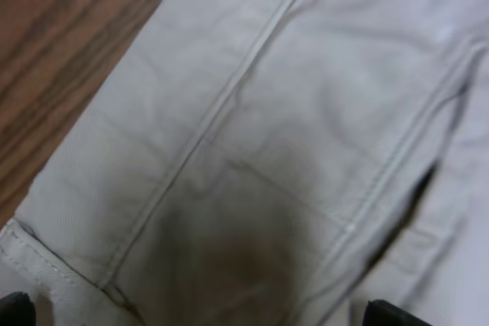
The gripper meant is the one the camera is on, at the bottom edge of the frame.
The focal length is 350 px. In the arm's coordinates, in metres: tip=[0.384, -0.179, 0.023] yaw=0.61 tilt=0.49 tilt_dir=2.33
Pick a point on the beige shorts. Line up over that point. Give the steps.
Beige shorts: at (211, 254)
Going straight down, the gripper lands at: (205, 284)
Offset right in the picture ~ 0.002 m
Offset up in the picture ~ 0.011 m
Picture right, in the arm's axes = (cos(yaw), sin(yaw)) = (cos(0.61), sin(0.61)) = (0.820, 0.573)
Picture up, in the arm's axes = (-sin(yaw), cos(yaw)) = (-0.573, 0.820)
Move = offset right * picture right + offset up * picture up = 0.002 * (0.820, 0.573) + 0.011 * (-0.573, 0.820) = (-0.005, 0.010) m
Target = tip + move = (0.384, -0.179) + (-0.005, 0.010) = (0.379, -0.169) m
Distance to move = sqrt((-0.005)**2 + 0.010**2) = 0.011 m
Lined up to begin with (within 0.02 m)? 0.011 < 0.02, so yes
